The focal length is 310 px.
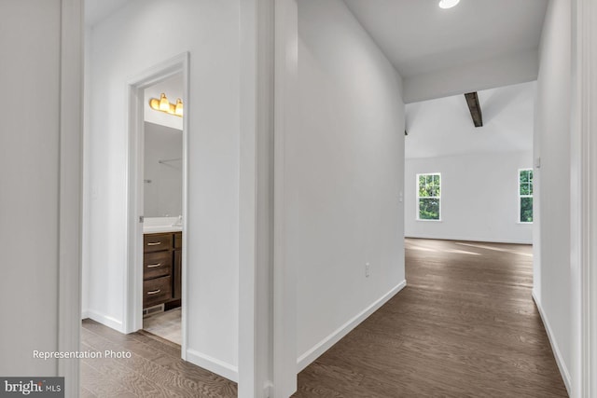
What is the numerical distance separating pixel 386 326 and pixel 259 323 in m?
1.46

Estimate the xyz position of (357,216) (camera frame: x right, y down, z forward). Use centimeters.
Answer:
(52, 16, 274)

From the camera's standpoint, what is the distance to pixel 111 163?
270 cm

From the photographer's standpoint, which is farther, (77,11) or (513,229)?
(513,229)

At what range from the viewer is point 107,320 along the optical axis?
266 centimetres

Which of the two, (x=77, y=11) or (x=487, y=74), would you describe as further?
(x=487, y=74)

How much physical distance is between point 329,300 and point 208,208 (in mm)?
1096

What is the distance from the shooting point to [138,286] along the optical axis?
2562mm

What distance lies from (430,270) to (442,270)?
18 cm

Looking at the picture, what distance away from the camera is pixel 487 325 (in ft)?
8.73

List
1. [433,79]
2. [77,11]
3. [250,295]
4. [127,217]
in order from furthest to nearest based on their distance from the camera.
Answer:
[433,79] → [127,217] → [250,295] → [77,11]

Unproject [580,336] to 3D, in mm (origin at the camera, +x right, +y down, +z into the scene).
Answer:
(1136, 552, 1248)

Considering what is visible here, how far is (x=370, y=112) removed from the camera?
3037 mm

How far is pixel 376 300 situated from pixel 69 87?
2.96 meters

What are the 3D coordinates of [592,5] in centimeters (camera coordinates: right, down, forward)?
(114, -75, 120)

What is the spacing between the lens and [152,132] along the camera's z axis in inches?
135

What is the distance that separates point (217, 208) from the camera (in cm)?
197

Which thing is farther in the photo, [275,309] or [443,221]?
[443,221]

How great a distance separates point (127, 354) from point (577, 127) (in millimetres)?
2859

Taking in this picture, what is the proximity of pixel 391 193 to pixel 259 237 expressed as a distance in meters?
2.34

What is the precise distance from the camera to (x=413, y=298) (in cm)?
345

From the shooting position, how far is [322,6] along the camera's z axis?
7.25 feet

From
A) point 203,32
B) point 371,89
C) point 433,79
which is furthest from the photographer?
point 433,79
